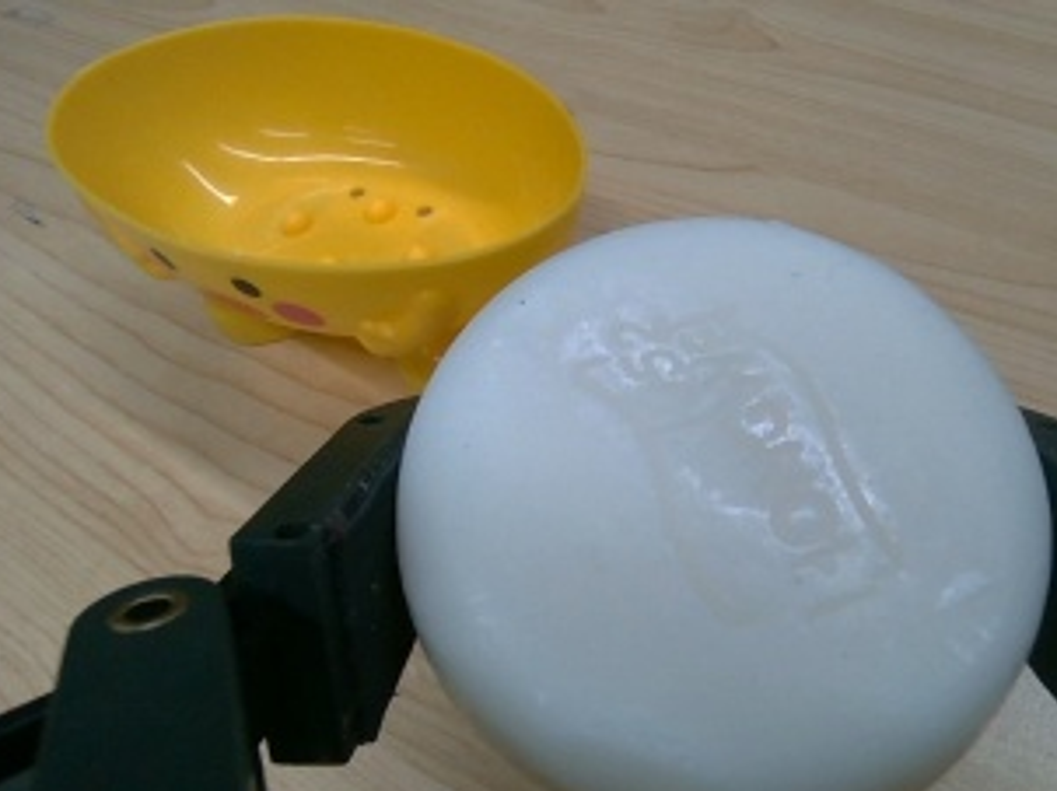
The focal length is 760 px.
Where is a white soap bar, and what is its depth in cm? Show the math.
Position in the image: (726, 509)
Endpoints: (400, 528), (1048, 528)
Apparent span = 1048 - 400 = 648 px
True span ≈ 5.6 cm
Depth = focal length · true span / apparent span = 760 · 5.6 / 648 = 6.6 cm
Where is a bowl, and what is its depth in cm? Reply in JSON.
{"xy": [323, 166], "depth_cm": 19.2}
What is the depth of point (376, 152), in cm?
19.0
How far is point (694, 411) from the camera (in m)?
0.064
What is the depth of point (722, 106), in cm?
24.4
